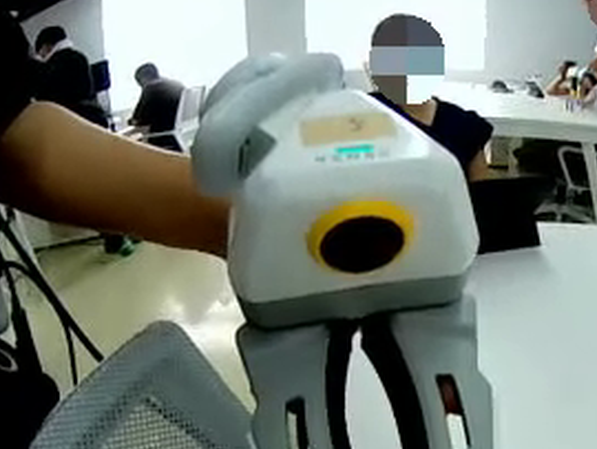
Between the point at <262, 432> and the point at <58, 253>, the more distant from the lens is the point at <58, 253>.
Subtracting the depth of the point at <374, 193> from that of the point at <589, 394> gives 23 centimetres.
The distance separating the point at <589, 394> and the point at <262, 432> is roughly 36 centimetres.
